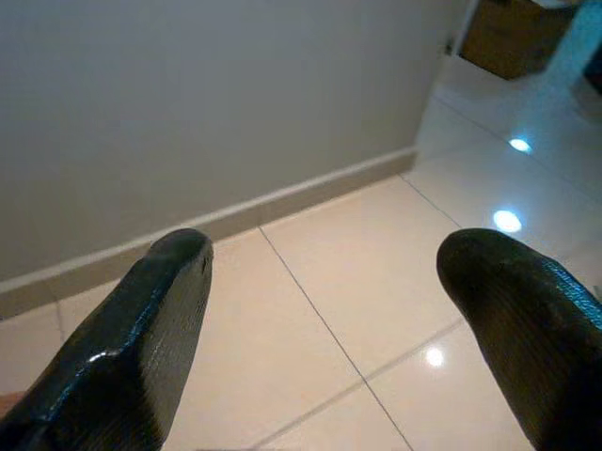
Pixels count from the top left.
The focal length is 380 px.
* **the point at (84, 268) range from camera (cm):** 88.5
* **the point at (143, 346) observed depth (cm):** 6.0
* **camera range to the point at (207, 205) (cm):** 97.9
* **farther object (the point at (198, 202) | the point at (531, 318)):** point at (198, 202)
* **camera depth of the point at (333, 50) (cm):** 85.0
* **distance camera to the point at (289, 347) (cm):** 84.9
